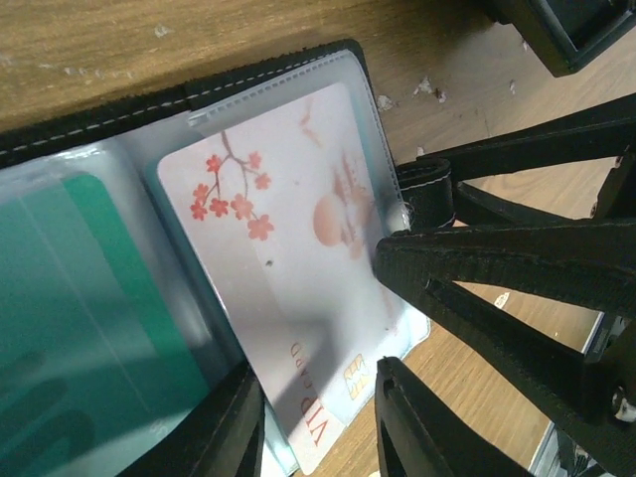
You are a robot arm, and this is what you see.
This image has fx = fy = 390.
Does the spot at (x=580, y=320) appear deeper in the image than the spot at (x=304, y=317)? (yes/no) Yes
distance the spot at (x=448, y=131) and the spot at (x=247, y=392)
Answer in a sentence. The actual distance between the spot at (x=448, y=131) and the spot at (x=247, y=392) is close to 12.4 cm.
What's the camera's distance to the spot at (x=247, y=392)? Answer in a sentence. From where the picture was taken, the spot at (x=247, y=392) is about 8.2 cm away.
In the actual world, the spot at (x=580, y=320) is how far from the spot at (x=203, y=395)? Answer in a sentence. The estimated distance from the spot at (x=203, y=395) to the spot at (x=580, y=320) is 33.6 cm.
which of the spot at (x=203, y=395) and the spot at (x=448, y=131) does the camera see from farther away
Answer in a sentence. Between the spot at (x=448, y=131) and the spot at (x=203, y=395), the one that lies farther from the camera is the spot at (x=448, y=131).
Between the spot at (x=304, y=317) and the spot at (x=105, y=310), how far is it? Answer in a sentence. The distance from the spot at (x=105, y=310) to the spot at (x=304, y=317) is 4.3 cm.
So how far away from us is the spot at (x=604, y=125) in this picture? Answer in a sentence. The depth at the spot at (x=604, y=125) is 10.4 cm.
